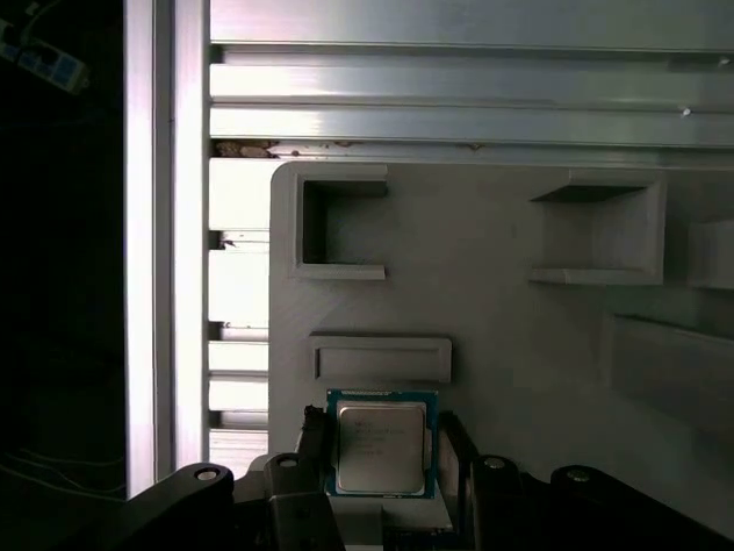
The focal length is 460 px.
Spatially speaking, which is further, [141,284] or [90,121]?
[90,121]

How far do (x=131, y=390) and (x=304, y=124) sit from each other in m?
0.14

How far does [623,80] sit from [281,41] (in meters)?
0.15

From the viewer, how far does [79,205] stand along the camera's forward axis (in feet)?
3.37

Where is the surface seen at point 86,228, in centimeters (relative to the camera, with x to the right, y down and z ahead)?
(-63.6, -10.7, 103.1)

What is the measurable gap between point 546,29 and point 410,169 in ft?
0.28

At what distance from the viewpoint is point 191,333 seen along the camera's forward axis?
203 millimetres

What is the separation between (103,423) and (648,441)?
116.4 cm

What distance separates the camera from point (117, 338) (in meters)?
1.05

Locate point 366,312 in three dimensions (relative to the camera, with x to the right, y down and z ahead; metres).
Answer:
(0.000, 0.015, 0.194)

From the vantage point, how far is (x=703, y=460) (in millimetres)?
196

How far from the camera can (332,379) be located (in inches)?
7.48

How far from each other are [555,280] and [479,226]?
0.133ft

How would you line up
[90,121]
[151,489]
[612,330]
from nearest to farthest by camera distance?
1. [151,489]
2. [612,330]
3. [90,121]

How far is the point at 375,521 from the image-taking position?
18.9 cm

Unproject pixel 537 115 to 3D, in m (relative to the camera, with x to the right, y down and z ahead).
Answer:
(0.073, -0.069, 0.199)

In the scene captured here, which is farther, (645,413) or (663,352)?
(645,413)

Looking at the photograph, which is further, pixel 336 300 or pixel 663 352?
pixel 336 300

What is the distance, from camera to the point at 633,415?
0.20 metres

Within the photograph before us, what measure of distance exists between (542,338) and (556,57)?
4.73 inches

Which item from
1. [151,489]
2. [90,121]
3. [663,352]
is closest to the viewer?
[151,489]

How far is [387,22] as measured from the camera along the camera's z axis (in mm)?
197

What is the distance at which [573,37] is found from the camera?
7.74 inches
